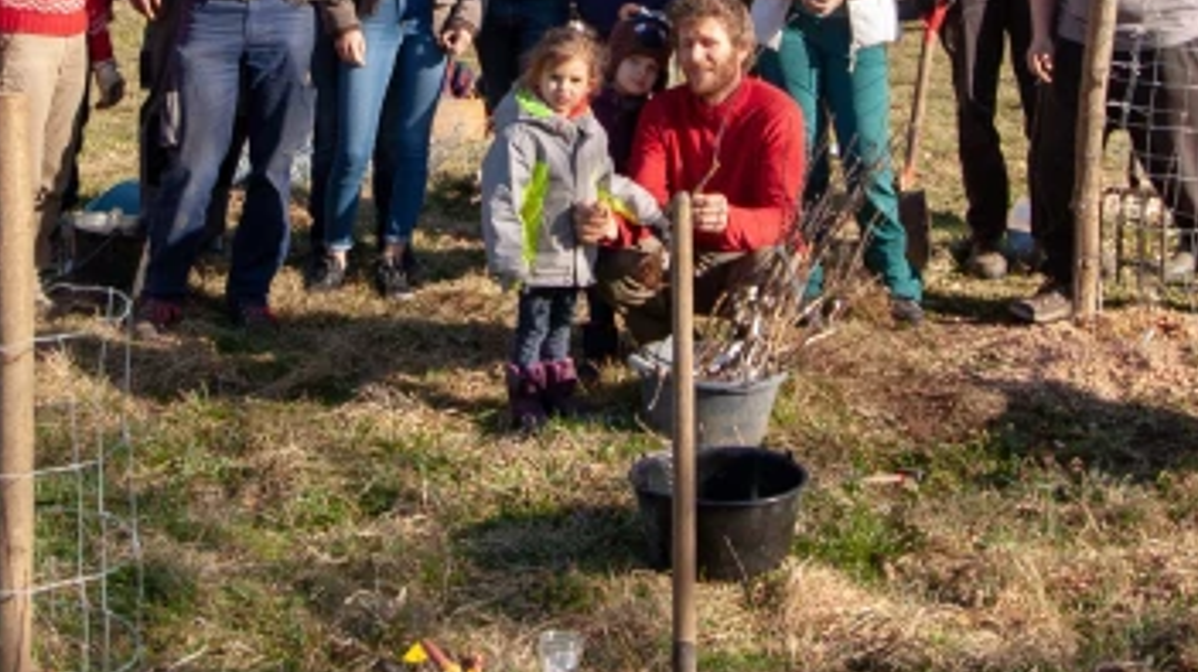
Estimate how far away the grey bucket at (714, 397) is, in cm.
499.6
